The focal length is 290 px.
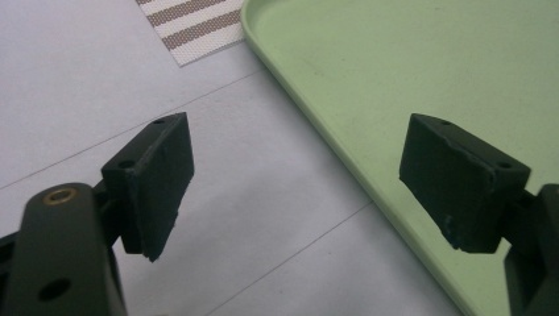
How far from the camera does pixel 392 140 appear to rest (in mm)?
143

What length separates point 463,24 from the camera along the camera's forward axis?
0.181 metres

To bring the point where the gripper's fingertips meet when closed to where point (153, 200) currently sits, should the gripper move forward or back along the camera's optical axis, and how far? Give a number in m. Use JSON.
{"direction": "back", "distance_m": 0.032}

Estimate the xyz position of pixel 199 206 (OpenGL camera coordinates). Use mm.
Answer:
(-35, -21, -126)

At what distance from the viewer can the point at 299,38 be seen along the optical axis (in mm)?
169

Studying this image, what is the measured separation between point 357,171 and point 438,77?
0.276ft

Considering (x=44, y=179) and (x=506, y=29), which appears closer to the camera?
(x=44, y=179)

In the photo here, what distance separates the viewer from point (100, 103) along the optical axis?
0.146 m

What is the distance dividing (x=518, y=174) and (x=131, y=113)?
0.155 m

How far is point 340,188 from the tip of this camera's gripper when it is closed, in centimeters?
3.9

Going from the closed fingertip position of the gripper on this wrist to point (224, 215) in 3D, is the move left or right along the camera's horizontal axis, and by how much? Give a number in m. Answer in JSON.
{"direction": "left", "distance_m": 0.029}

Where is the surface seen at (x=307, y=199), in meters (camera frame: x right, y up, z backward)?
(0.013, -0.019, -0.129)

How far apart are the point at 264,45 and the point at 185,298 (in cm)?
13.5

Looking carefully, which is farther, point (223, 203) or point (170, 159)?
point (223, 203)

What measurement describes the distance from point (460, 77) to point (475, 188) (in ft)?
0.383

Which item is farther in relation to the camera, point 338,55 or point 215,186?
point 338,55

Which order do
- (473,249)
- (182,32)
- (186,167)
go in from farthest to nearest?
1. (182,32)
2. (186,167)
3. (473,249)

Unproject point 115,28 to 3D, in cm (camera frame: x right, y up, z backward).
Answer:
(-9.8, 7.8, -16.9)

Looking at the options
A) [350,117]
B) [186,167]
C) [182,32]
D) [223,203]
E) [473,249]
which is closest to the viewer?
[473,249]

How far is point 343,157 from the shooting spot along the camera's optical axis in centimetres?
13.0

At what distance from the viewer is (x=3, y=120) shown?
0.139 metres

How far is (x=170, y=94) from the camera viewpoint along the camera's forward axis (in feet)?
0.495

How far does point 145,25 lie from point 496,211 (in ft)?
0.632

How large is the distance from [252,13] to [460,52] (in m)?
0.127

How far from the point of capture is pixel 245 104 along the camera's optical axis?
0.492ft

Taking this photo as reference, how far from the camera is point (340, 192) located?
0.432 feet

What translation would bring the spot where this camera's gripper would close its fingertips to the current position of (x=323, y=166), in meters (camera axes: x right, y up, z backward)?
(0.016, -0.009, -0.029)
